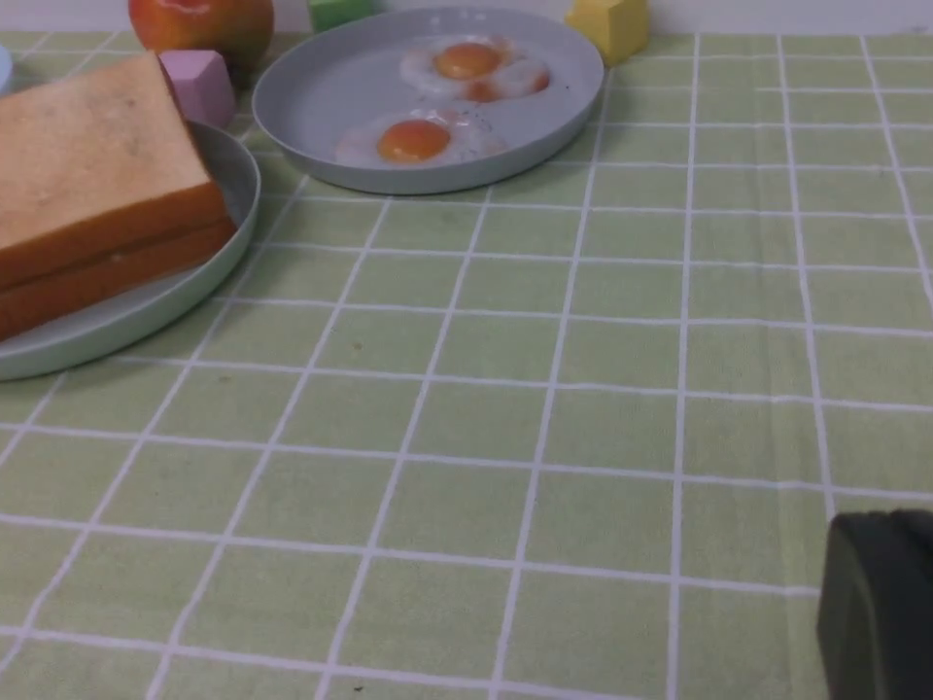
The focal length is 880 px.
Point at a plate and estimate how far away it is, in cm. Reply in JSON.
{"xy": [333, 86], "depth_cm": 51.0}
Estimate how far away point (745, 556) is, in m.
0.271
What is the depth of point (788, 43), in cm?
52.0
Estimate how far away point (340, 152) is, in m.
0.450
